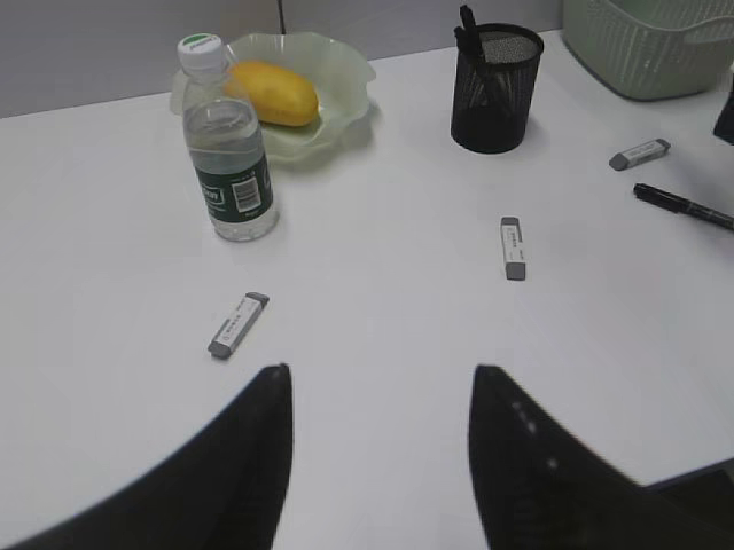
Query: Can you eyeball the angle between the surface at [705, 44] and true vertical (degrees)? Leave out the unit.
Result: 6
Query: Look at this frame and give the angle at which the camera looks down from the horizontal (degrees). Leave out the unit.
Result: 49
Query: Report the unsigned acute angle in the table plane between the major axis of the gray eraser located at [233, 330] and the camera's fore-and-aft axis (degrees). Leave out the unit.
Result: 24
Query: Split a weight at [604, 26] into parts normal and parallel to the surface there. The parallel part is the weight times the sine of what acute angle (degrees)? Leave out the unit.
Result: 84
